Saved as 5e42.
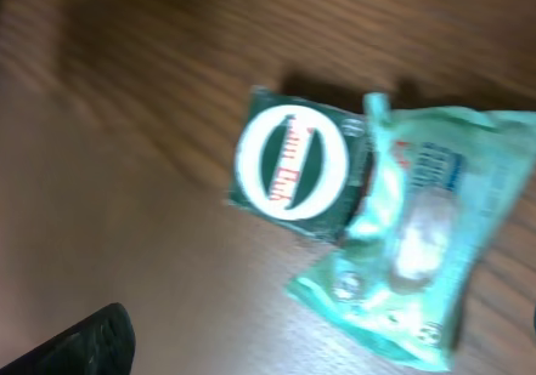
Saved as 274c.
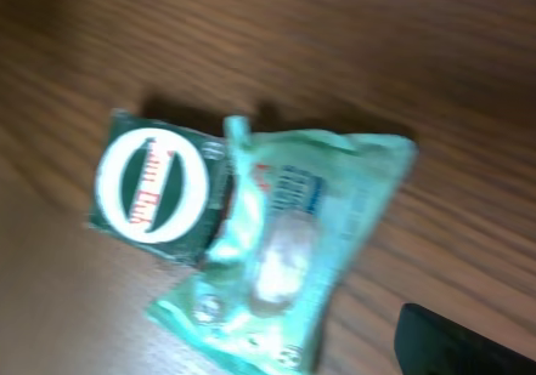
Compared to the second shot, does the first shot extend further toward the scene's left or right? left
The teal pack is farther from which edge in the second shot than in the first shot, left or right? right
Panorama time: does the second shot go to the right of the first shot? yes
